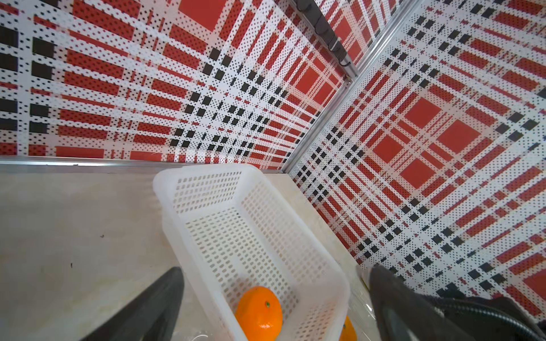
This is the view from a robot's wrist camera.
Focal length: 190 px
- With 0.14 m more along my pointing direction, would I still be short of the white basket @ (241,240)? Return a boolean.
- True
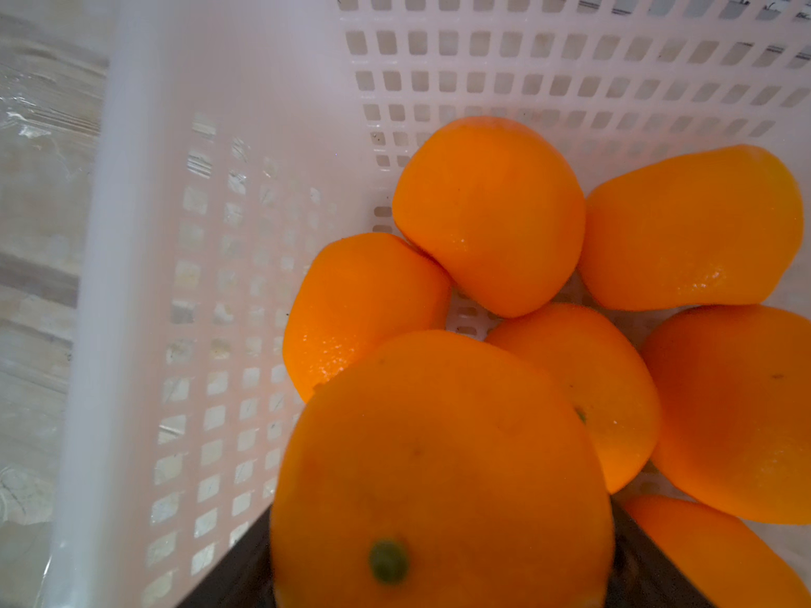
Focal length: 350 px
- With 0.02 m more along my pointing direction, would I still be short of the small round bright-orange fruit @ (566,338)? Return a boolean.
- True
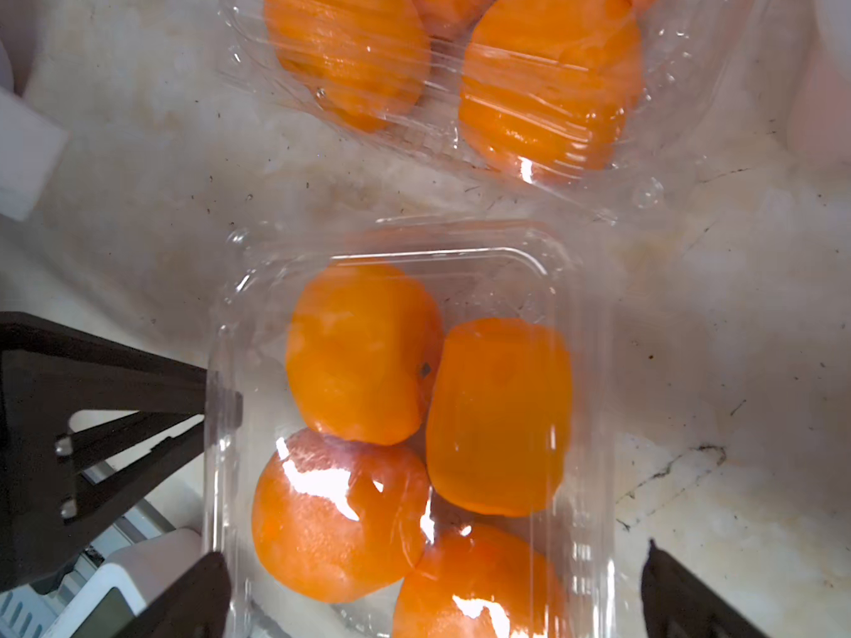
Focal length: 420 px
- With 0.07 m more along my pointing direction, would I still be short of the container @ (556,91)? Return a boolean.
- True
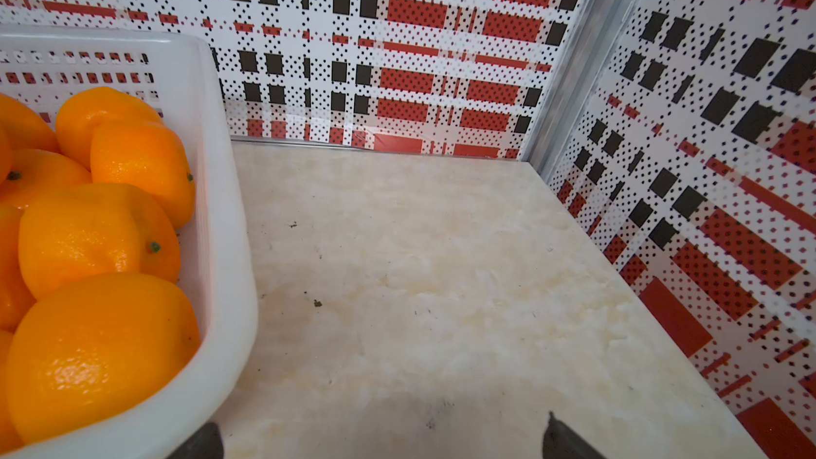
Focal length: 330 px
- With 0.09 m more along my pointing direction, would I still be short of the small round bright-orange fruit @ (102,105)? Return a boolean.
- True
